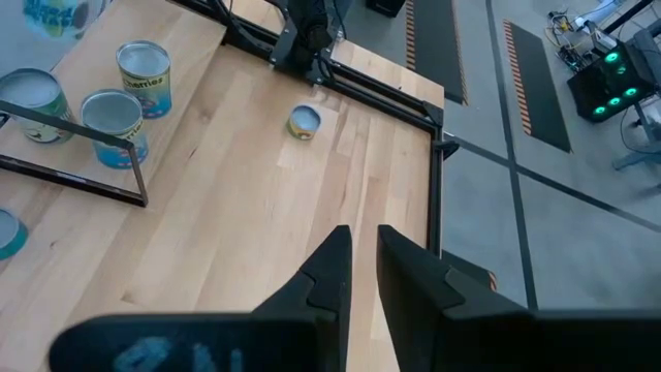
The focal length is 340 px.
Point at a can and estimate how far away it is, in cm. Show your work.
Pixel: (143, 60)
Opposite edges: (138, 41), (158, 117)
Size in pixels = √((158 − 138)² + (117 − 41)²) = 79 px
Physical size ≈ 11.5 cm
Depth = focal length × physical size / size in pixels = 340 × 11.5 / 79 = 49.5 cm
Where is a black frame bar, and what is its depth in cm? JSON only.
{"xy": [12, 164], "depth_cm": 47.2}
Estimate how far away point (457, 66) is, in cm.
263.5
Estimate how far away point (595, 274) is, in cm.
214.2
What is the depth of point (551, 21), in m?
3.742
